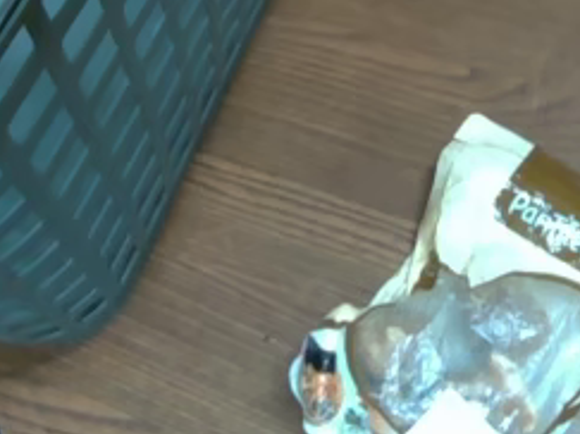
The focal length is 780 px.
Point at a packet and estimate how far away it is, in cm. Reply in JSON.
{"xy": [442, 375], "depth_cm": 38.7}
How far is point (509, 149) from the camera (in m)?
0.470
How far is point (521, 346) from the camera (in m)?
0.402
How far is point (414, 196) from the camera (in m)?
0.477
